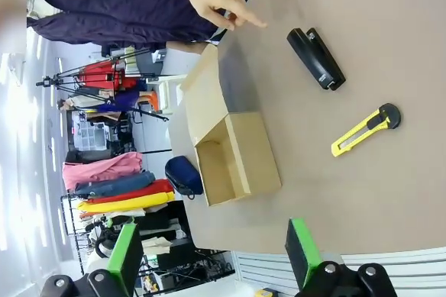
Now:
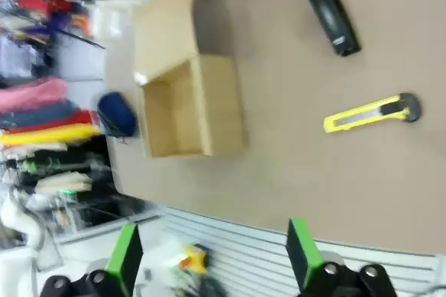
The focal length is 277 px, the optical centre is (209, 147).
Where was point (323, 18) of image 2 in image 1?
[310, 62]
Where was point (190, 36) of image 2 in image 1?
[221, 99]
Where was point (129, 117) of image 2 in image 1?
[194, 176]
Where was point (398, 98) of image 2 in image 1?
[379, 111]
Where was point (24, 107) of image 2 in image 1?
[101, 177]
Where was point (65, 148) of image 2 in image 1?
[143, 213]
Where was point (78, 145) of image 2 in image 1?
[156, 210]
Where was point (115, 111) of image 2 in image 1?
[180, 172]
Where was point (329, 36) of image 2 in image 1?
[314, 75]
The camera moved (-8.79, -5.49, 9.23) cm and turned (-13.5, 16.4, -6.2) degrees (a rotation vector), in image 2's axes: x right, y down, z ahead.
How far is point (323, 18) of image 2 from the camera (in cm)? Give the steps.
Match in image 1: (310, 62)
Lens distortion: too large to triangulate
Depth by eye: about 31.5 cm
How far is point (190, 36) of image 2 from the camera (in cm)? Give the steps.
Match in image 1: (221, 99)
Lens distortion: too large to triangulate
Depth by eye: about 46.4 cm
